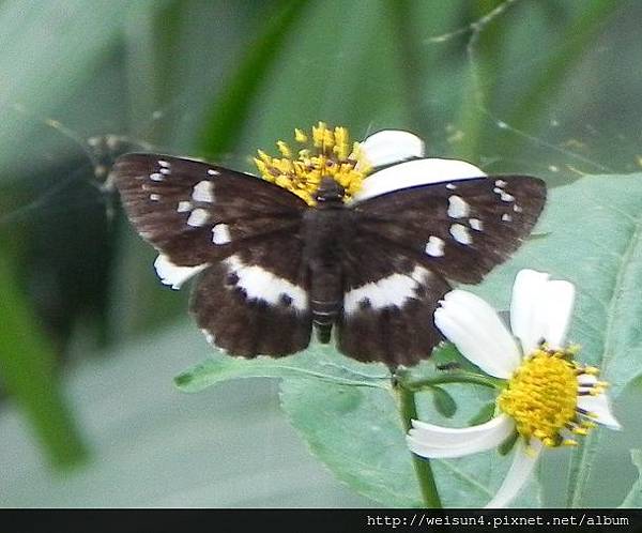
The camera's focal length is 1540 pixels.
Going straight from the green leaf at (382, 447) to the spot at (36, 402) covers 54 mm.
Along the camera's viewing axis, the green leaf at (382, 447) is 134 mm out.
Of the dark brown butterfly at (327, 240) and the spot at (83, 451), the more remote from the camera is the spot at (83, 451).
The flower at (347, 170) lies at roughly 148 mm from the camera.
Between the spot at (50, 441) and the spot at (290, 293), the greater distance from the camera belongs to the spot at (50, 441).
